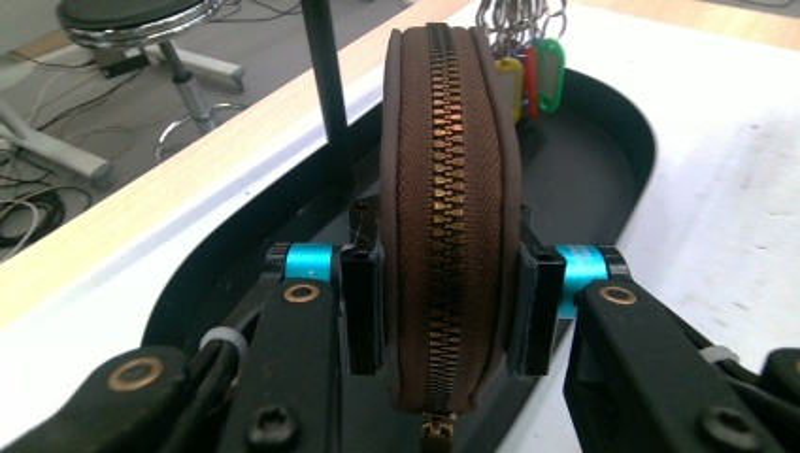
From this photo, how wide is the brown zip pouch, in m? -> 0.028 meters
real length of the brown zip pouch, in m? -> 0.095 meters
Depth reading at the brown zip pouch, in m? -> 0.082 meters
